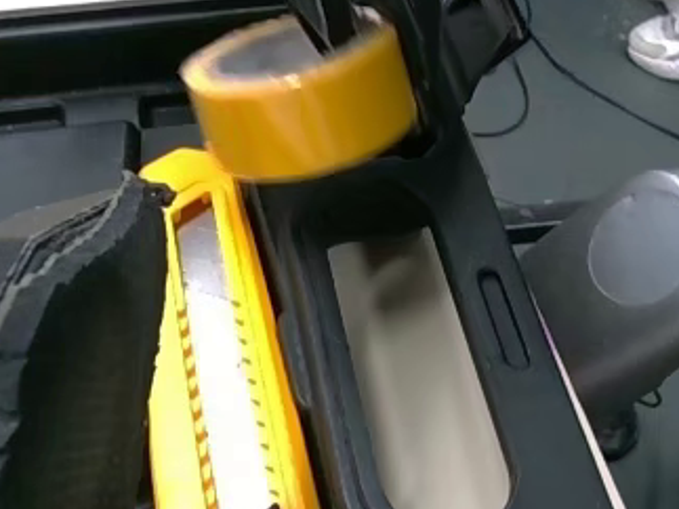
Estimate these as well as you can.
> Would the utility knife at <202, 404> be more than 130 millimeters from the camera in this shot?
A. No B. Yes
B
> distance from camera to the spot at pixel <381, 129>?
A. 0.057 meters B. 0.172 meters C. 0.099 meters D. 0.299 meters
B
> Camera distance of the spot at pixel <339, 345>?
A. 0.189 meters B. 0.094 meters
A
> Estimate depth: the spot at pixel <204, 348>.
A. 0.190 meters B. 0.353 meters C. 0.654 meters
A
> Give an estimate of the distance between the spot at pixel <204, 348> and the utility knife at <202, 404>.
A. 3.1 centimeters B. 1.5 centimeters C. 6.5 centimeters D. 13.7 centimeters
B
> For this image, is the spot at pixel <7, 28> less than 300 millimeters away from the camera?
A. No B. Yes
B
